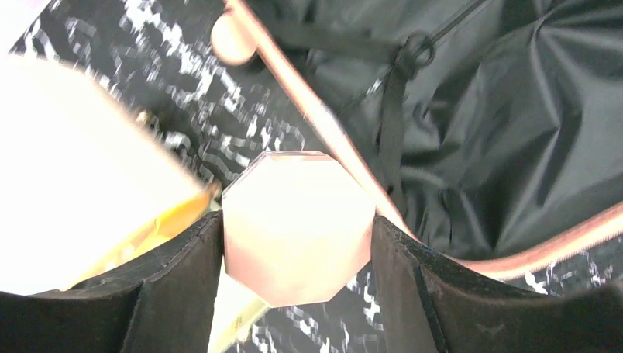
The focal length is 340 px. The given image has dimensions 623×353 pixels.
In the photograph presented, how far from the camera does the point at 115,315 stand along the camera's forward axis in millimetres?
58

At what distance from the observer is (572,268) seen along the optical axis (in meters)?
0.37

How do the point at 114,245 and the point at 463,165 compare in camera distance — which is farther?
the point at 463,165

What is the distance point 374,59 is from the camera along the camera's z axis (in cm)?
34.9

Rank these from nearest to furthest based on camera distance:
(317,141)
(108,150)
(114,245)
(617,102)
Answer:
(114,245) < (108,150) < (617,102) < (317,141)

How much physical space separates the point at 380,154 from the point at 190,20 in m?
0.27

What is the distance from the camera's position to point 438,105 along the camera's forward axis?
33.7 cm

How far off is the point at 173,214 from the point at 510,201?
0.930 ft

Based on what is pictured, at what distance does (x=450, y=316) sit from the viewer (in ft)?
0.23

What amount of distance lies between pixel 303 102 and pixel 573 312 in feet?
0.80

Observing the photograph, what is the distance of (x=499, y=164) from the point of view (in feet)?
1.02

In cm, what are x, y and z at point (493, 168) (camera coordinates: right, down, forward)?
(16.9, -0.7, 31.4)

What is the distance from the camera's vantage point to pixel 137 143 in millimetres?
279

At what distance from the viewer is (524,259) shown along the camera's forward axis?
0.875 feet

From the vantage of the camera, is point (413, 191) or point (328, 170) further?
point (413, 191)

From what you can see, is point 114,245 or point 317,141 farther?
point 317,141

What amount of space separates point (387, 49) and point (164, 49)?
259mm

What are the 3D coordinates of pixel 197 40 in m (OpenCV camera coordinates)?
(-0.134, -0.159, 0.388)

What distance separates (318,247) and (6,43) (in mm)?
524

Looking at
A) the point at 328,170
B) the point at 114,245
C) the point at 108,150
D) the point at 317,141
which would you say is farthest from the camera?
the point at 317,141

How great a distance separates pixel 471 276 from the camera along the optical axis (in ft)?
0.27

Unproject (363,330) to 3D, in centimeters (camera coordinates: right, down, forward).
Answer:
(6.5, 19.0, 41.3)

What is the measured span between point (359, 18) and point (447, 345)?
342 millimetres
